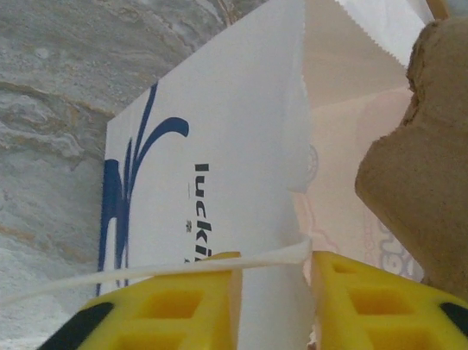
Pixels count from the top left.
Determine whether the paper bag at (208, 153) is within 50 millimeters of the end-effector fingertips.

no

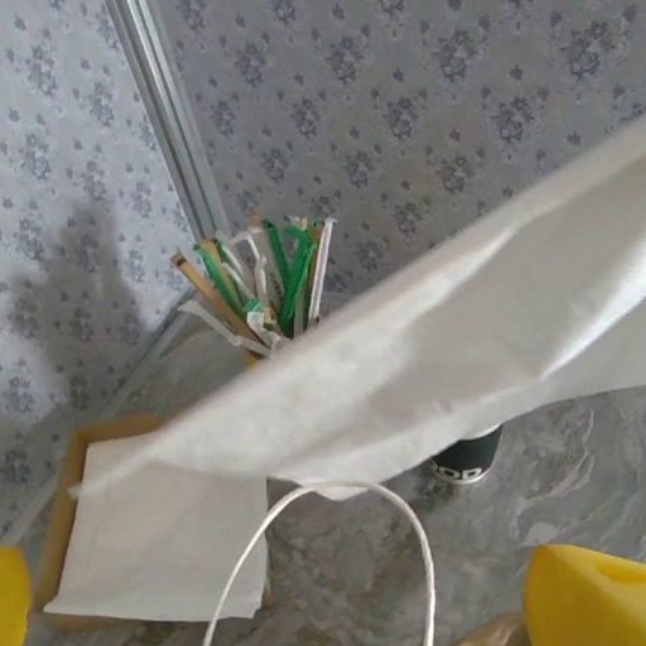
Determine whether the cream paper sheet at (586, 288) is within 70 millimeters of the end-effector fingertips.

no

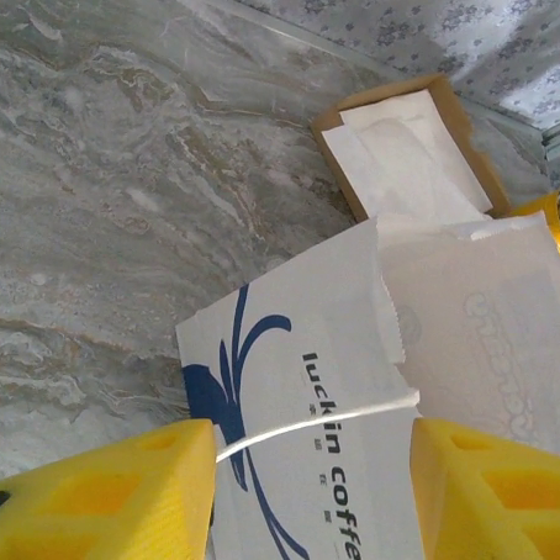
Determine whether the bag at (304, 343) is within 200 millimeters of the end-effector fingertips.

yes

